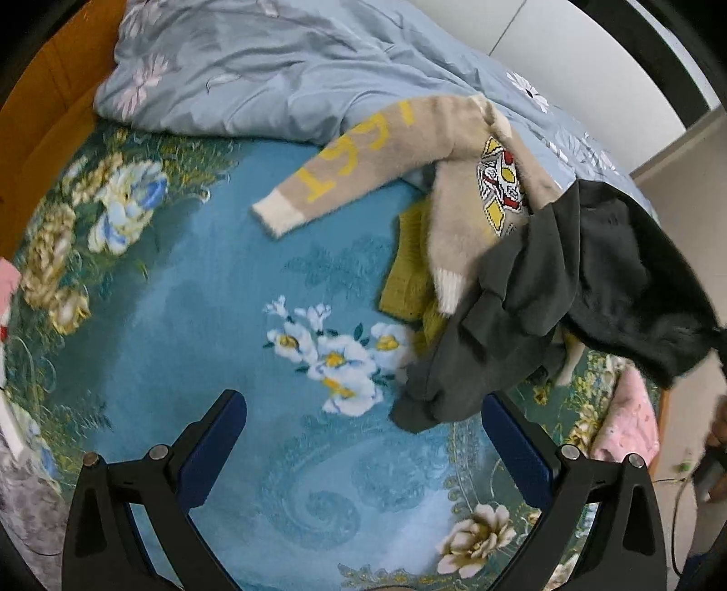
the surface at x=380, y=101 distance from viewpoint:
410mm
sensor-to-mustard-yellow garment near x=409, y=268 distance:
370mm
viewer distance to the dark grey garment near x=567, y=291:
284mm
